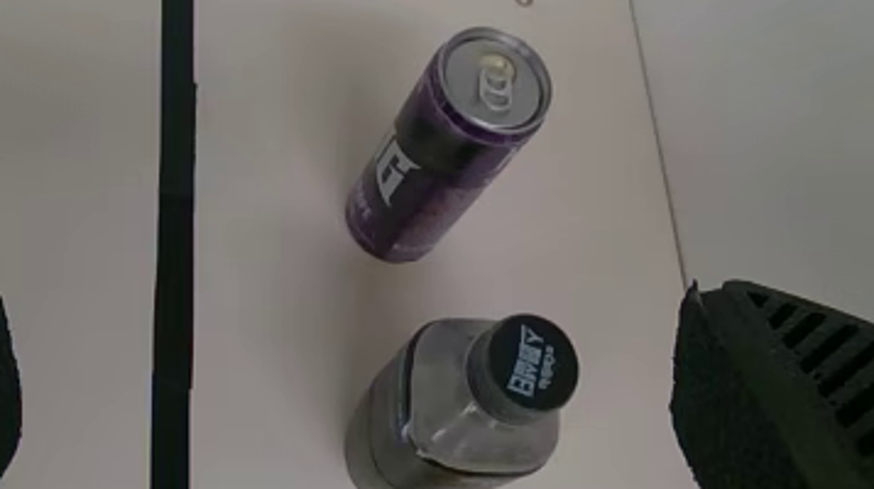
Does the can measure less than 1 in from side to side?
no
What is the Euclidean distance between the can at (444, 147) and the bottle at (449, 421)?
approximately 4.9 in
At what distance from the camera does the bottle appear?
approximately 15.0 in
